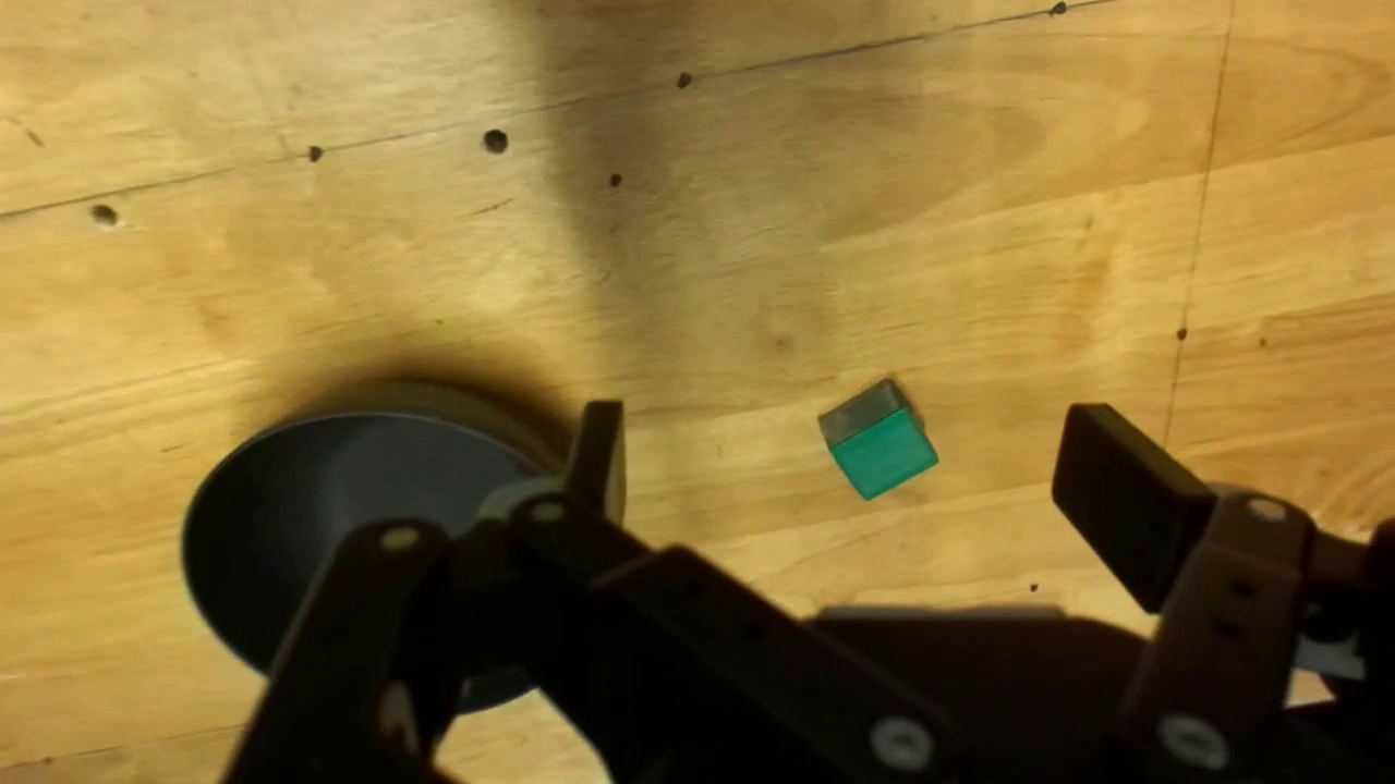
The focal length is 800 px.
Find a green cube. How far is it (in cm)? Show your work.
Position in the image: (878, 444)
Endpoints: (853, 398), (901, 484)
Span in pixels = √((901 - 853)² + (484 - 398)²) = 98 px
Actual span ≈ 4.6 cm
Distance = focal length × actual span / span in pixels = 800 × 4.6 / 98 = 37.6 cm
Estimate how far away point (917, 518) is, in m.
0.413
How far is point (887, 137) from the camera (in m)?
0.324
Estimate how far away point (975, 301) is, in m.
0.359
